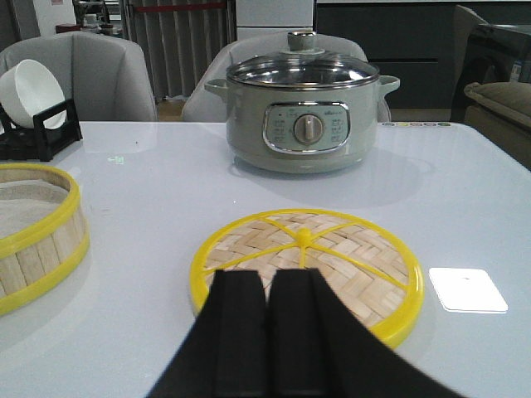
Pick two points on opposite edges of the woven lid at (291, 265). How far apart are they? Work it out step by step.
Actual size: about 21.3 cm
Edge pixels: (200, 248), (422, 290)
Size in pixels = sqrt((422 - 200)^2 + (290 - 248)^2) = 226 px
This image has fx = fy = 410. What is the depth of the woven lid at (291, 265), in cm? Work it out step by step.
Depth = focal length * actual size / size in pixels = 410 * 21.3 / 226 = 38.6 cm
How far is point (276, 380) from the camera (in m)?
0.079
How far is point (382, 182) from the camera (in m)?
0.605
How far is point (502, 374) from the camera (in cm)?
30.3
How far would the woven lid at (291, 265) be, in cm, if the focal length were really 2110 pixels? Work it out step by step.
Depth = focal length * actual size / size in pixels = 2110 * 21.3 / 226 = 198.9 cm
